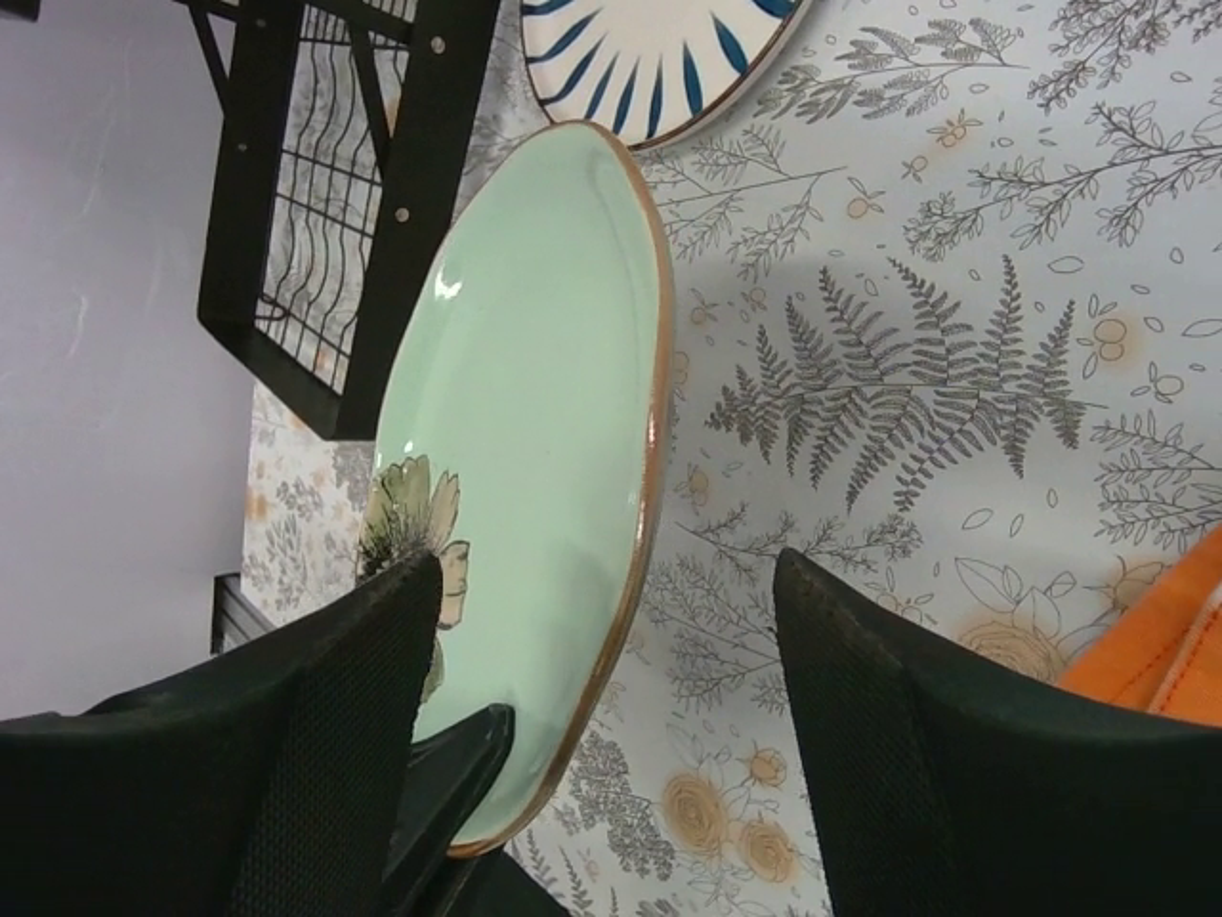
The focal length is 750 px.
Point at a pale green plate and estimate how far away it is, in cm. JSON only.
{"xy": [520, 467], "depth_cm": 20.2}
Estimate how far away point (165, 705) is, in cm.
7.1
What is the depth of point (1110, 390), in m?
0.241
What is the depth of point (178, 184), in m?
0.709
